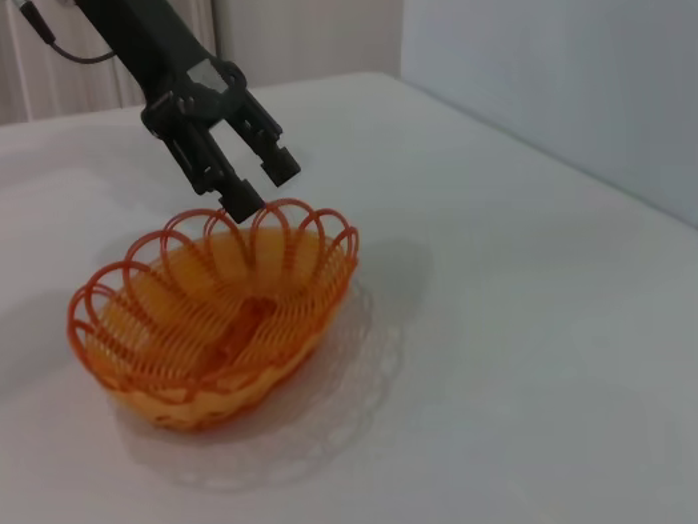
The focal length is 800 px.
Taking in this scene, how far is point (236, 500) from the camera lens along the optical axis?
12.24 inches

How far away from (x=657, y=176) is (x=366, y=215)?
0.624 feet

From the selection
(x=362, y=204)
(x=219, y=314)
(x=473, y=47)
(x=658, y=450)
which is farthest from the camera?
(x=473, y=47)

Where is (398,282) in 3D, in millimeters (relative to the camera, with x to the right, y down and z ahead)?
(28, 11, 455)

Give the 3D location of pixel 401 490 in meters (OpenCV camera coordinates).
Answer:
(0.021, 0.089, 0.315)

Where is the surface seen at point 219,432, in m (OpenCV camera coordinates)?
(-0.056, 0.073, 0.345)

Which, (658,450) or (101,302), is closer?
(658,450)

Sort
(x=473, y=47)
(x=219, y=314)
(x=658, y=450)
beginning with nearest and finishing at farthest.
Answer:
(x=658, y=450) → (x=219, y=314) → (x=473, y=47)

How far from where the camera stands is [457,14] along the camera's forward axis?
689mm

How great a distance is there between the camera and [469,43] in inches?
26.85

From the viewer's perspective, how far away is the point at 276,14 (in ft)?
4.89

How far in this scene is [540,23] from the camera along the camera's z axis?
1.962 ft

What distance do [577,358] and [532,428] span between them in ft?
0.20

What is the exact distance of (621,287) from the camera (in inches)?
17.65

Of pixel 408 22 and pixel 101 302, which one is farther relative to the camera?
pixel 408 22

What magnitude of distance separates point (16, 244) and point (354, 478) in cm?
28.9

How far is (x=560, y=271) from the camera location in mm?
464

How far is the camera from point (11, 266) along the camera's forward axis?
0.48 metres

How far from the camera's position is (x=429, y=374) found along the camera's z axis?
1.247ft

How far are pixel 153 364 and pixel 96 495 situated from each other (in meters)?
0.07

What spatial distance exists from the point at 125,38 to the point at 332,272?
0.494ft

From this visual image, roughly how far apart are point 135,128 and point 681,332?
0.47 m

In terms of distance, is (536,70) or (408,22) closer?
(536,70)
